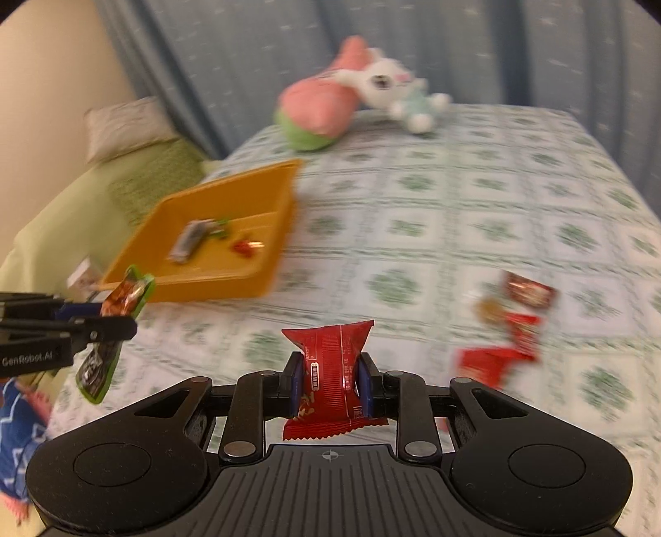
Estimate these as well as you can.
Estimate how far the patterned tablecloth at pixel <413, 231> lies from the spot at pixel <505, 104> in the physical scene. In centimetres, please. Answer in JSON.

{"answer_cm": 52.0}

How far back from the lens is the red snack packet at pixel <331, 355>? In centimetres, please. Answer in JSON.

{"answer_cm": 13.1}

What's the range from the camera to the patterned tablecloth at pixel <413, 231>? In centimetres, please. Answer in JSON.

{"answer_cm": 32.9}

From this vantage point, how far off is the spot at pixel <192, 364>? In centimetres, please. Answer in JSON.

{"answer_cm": 29.3}

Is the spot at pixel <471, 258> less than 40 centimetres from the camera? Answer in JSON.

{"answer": true}

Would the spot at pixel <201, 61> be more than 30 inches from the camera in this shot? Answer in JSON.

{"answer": true}

